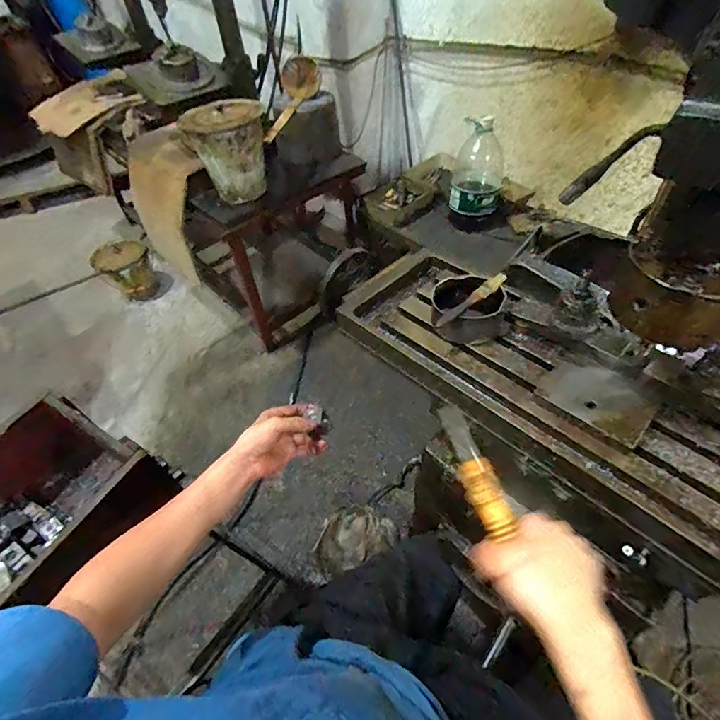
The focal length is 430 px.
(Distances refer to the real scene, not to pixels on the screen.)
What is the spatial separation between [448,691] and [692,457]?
412mm

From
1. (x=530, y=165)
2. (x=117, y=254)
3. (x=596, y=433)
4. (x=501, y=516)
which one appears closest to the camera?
(x=501, y=516)

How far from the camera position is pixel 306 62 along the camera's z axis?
1522 millimetres

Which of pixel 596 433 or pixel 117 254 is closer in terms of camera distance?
pixel 596 433

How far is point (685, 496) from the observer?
0.483 meters

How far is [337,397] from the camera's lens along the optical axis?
67.24 inches

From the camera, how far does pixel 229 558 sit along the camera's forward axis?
1279 mm

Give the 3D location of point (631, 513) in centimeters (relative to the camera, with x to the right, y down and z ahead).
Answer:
(32.2, 18.2, 50.4)

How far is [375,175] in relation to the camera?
228.1cm

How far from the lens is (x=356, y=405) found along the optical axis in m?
1.665

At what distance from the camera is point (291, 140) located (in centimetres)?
148.6

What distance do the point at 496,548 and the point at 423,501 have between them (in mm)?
769

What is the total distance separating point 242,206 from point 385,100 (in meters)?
1.024

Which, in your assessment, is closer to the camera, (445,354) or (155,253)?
(445,354)

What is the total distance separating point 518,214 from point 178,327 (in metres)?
1.555

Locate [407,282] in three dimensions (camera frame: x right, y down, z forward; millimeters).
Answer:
(87, -143, 784)

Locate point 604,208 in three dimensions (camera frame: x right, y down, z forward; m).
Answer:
(0.949, -0.589, 1.654)

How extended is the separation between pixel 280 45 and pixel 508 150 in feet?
4.309

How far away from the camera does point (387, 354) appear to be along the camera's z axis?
0.695 metres

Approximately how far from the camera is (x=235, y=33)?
4.779ft

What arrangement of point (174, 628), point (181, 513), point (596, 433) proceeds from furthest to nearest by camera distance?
point (174, 628), point (596, 433), point (181, 513)

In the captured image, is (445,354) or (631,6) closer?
(445,354)

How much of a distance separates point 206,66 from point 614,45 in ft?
4.429
